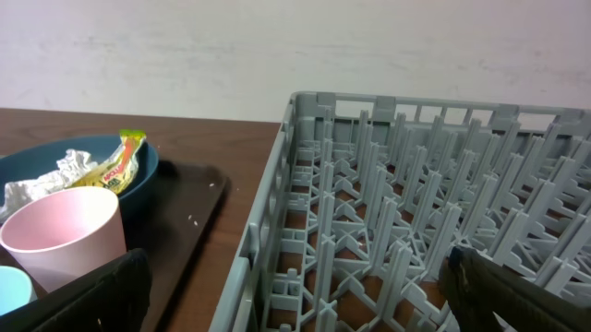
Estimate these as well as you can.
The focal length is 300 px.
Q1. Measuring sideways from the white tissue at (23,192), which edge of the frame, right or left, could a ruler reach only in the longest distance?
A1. right

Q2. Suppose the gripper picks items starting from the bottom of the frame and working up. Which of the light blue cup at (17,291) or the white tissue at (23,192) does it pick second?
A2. the white tissue

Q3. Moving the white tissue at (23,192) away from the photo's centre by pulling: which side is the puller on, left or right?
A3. left

